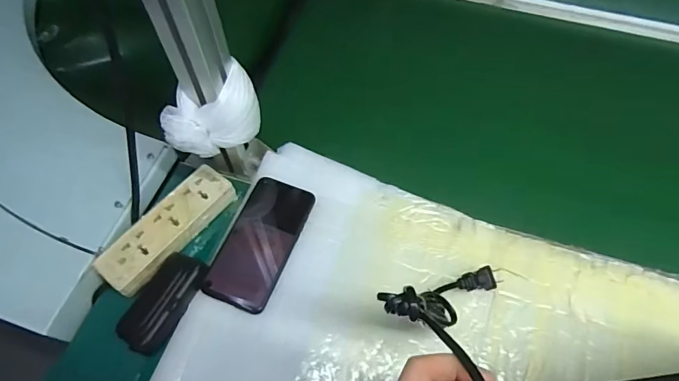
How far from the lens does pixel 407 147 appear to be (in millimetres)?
869

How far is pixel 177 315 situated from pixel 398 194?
287mm

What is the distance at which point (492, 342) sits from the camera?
0.46 metres

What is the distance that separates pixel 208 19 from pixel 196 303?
0.29 m

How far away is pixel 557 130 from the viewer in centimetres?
76.9

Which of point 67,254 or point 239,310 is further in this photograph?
point 67,254

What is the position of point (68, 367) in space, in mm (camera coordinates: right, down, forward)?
(-286, 187, 465)

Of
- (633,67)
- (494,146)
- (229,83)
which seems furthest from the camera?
(494,146)

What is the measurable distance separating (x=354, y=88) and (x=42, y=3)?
0.56 meters

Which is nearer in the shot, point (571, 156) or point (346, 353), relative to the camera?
point (346, 353)

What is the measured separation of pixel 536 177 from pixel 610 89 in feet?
0.59

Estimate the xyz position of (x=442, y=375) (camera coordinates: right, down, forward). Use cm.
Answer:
(6.4, 11.5, 27.3)

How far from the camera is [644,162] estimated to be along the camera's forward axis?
2.280 feet

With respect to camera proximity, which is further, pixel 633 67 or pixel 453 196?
pixel 453 196

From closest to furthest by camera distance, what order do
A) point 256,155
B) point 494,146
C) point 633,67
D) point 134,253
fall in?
1. point 134,253
2. point 256,155
3. point 633,67
4. point 494,146

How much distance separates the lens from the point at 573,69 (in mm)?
745

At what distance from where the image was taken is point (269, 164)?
21.89 inches

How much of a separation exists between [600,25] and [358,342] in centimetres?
63.2

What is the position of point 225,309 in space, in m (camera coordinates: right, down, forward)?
(-0.122, 0.128, 0.474)

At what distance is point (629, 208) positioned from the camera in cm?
69.7

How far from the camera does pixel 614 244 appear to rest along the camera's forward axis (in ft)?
2.31

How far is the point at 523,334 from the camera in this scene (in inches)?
18.42

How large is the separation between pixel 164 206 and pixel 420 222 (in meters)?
0.30
